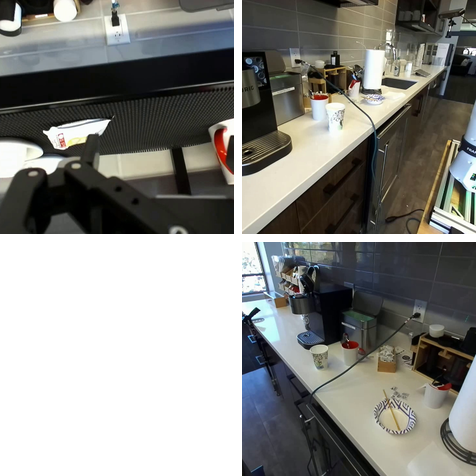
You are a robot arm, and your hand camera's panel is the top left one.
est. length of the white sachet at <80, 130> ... 8.1 cm
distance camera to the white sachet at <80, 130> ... 33.2 cm
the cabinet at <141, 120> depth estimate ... 37.1 cm
